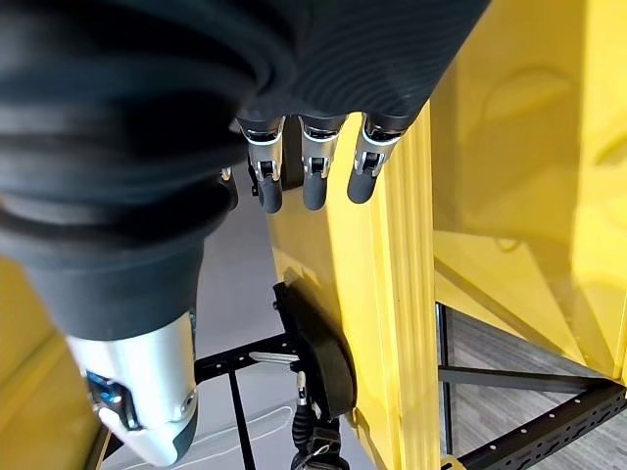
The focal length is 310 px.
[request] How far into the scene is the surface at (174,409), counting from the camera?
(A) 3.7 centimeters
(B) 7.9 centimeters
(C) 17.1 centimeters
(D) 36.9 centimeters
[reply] (B)
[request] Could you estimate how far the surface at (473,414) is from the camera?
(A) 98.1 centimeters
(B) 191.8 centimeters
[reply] (A)
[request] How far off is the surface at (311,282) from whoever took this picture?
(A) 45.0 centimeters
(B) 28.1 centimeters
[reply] (A)
